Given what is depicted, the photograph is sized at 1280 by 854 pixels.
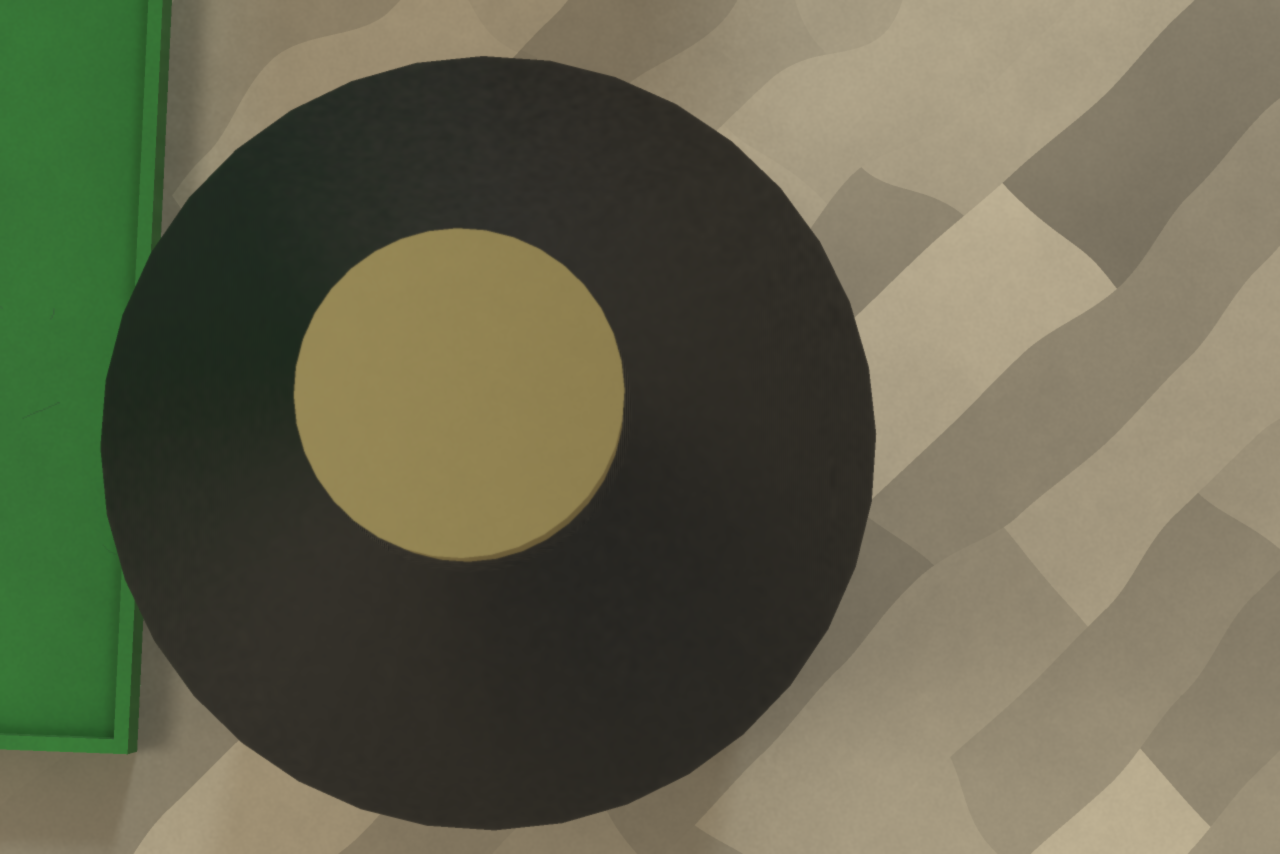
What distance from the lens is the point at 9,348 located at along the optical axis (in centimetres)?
62.2

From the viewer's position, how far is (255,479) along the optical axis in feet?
1.158

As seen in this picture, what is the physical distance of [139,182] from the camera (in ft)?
2.048

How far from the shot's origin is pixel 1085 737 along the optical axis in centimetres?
62.3

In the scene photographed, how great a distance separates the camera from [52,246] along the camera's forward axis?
24.54 inches

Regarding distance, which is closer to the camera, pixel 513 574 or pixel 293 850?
pixel 513 574

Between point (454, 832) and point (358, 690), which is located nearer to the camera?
point (358, 690)

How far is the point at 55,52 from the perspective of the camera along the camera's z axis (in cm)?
62.6

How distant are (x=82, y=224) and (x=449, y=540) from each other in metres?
0.325

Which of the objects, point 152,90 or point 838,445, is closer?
point 838,445

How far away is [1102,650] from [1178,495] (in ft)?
0.103

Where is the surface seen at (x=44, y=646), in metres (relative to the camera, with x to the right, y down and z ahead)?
(-0.107, 0.039, 0.619)

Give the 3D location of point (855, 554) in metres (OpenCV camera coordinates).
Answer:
(0.024, 0.014, 0.391)

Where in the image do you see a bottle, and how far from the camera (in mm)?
(488,443), 314 mm

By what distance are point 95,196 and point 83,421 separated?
4.1cm

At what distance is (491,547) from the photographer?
313mm

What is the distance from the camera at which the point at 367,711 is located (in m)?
0.369

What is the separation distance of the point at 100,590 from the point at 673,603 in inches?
10.94
